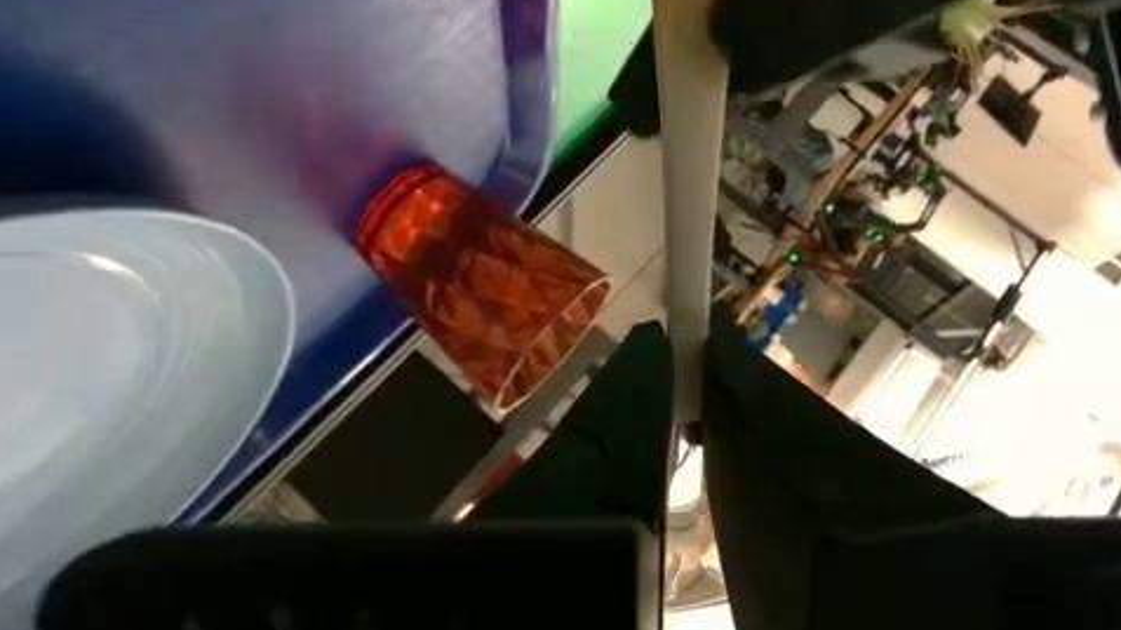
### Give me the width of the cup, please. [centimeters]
7.4 cm

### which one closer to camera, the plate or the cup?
the plate

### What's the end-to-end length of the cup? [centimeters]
12.9 cm

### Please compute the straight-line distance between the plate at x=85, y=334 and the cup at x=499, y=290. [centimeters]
16.9 cm

